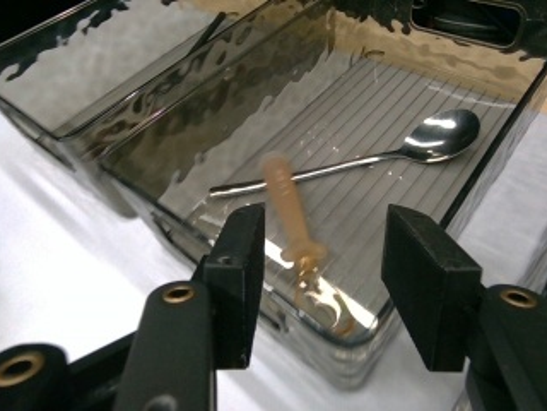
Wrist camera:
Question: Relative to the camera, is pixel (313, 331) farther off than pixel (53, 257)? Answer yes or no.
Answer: no

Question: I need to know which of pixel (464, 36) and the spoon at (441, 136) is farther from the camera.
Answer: pixel (464, 36)

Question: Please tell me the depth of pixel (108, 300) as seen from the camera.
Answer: around 22.4 cm

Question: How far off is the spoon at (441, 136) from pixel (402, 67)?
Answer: around 10.5 cm

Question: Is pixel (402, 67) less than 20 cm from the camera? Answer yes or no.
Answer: no

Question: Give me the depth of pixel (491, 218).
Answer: around 21.4 cm

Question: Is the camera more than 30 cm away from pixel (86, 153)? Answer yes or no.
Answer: no

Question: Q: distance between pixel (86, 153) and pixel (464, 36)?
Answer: around 27.8 cm

